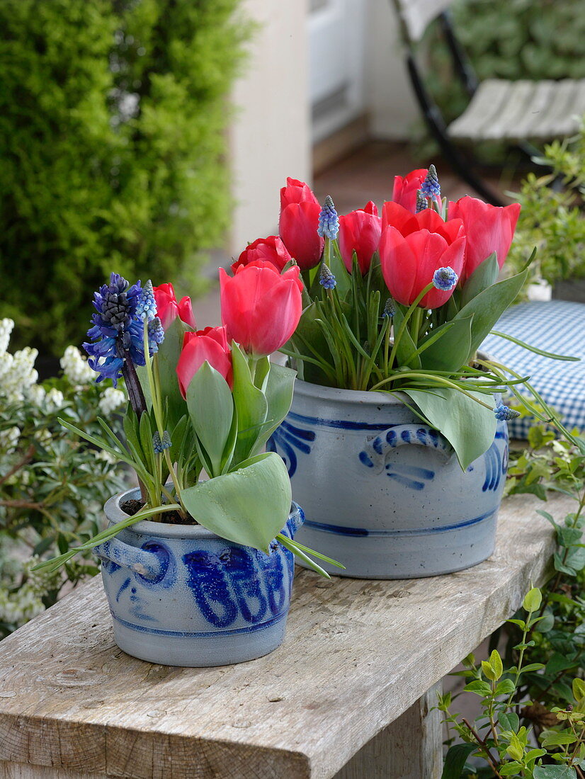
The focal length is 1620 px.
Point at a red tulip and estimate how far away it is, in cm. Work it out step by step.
Pixel: (418, 253)
Edges: (416, 213), (421, 306)
Apparent size = sqrt((421 - 416)^2 + (306 - 213)^2) = 93 px
Actual size: about 7.5 cm
Distance = focal length * actual size / apparent size = 1620 * 7.5 / 93 = 130.6 cm
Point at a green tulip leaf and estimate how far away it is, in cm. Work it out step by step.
Pixel: (247, 406)
Edges: (234, 342), (250, 454)
Apparent size = sqrt((250 - 234)^2 + (454 - 342)^2) = 113 px
Actual size: about 8.5 cm
Distance = focal length * actual size / apparent size = 1620 * 8.5 / 113 = 121.9 cm
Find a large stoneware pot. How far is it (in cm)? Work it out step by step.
Pixel: (387, 485)
Edges: (280, 427), (492, 546)
Apparent size = sqrt((492 - 280)^2 + (546 - 427)^2) = 243 px
Actual size: about 20.6 cm
Distance = focal length * actual size / apparent size = 1620 * 20.6 / 243 = 137.3 cm
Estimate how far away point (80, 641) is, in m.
1.309
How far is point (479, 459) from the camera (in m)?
1.362
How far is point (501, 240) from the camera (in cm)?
134.8
